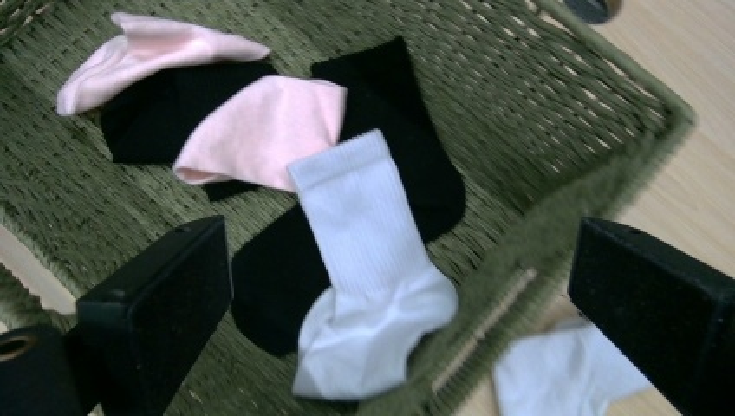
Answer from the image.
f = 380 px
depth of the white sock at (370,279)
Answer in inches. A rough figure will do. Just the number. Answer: 10
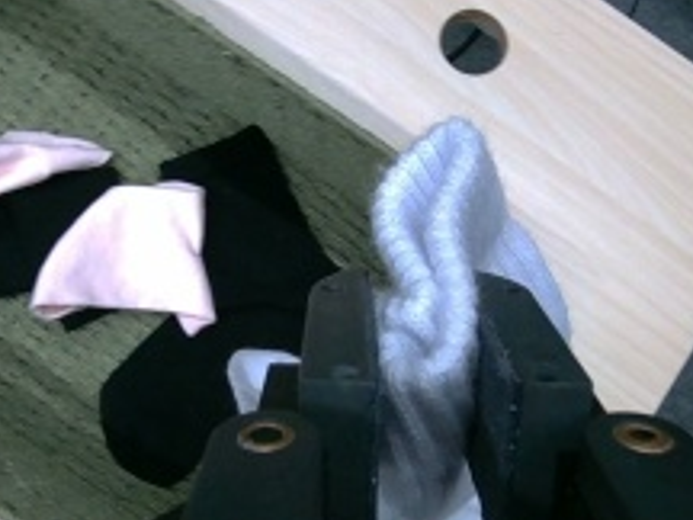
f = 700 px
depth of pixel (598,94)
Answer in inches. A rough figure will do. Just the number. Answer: 20
